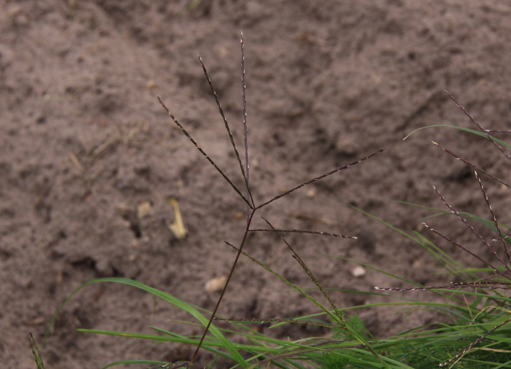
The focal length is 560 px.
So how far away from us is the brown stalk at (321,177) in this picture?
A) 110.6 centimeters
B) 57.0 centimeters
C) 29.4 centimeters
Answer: C
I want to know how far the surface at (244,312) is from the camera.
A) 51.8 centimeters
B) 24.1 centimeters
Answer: A
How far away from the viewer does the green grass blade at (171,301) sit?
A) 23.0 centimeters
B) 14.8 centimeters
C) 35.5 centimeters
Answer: C
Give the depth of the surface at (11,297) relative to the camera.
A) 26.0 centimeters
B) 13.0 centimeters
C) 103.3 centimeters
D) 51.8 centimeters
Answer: D
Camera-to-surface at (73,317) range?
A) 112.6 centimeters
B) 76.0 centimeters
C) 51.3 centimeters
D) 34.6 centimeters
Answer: C
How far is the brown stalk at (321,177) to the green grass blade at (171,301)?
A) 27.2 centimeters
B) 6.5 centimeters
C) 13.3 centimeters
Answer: C
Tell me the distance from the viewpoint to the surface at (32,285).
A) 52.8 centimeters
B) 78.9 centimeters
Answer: A
